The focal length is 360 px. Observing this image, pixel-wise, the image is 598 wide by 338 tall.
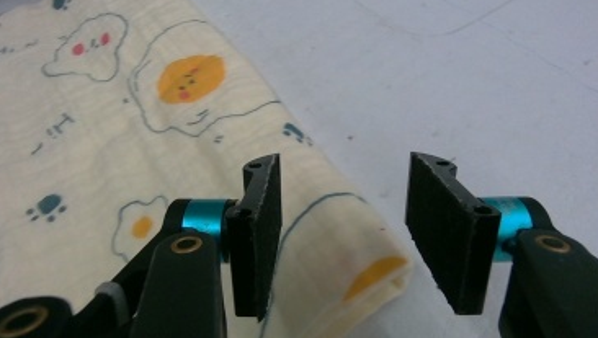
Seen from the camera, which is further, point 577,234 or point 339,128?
point 339,128

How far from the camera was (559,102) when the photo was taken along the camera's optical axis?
6.07 inches

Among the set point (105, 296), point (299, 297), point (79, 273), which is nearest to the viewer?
point (105, 296)

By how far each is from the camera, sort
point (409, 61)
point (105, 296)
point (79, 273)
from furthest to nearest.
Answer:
point (409, 61)
point (79, 273)
point (105, 296)

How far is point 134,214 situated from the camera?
158mm

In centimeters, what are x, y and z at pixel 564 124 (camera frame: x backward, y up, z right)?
(-14.8, 1.9, 11.4)

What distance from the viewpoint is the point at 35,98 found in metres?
0.210

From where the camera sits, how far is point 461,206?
72 millimetres

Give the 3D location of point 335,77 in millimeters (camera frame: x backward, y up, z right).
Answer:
(-182, 47, 19)

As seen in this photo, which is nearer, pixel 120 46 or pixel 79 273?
pixel 79 273

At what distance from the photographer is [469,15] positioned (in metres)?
0.191

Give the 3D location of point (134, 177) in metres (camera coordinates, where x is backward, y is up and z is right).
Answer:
(-0.169, -0.004, -0.077)

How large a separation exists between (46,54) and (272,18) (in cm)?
14.8

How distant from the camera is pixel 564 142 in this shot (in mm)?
144

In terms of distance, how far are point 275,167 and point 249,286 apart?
0.036 metres

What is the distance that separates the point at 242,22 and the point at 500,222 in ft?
0.630

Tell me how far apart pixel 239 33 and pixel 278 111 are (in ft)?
0.242

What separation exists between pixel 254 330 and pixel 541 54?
0.181 metres

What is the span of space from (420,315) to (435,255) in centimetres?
4.6

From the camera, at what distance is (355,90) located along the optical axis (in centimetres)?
17.6

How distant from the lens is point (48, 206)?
168mm

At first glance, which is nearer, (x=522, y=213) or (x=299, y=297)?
(x=522, y=213)

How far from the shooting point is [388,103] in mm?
168
